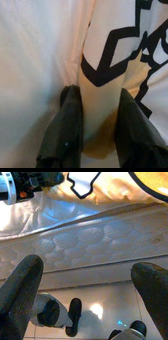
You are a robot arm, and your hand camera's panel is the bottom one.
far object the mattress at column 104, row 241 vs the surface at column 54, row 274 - The surface at column 54, row 274
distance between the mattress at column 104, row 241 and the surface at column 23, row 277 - 32.6 cm
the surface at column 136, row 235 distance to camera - 36.1 cm
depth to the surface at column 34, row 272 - 8.2 cm
